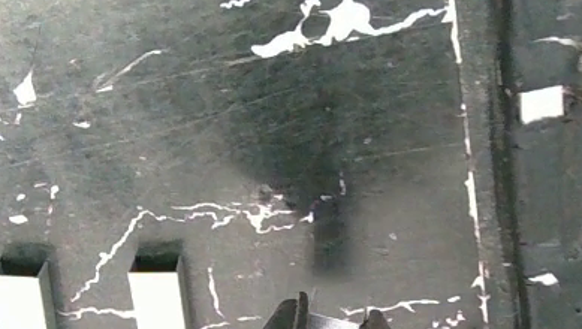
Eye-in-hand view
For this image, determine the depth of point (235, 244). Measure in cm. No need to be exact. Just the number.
17
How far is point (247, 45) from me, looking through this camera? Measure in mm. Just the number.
147
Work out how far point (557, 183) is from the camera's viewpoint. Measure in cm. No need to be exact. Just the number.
16
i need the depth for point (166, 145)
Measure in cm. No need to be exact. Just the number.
16
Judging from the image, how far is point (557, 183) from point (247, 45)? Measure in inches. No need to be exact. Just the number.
3
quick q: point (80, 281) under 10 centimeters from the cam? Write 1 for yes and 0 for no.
0
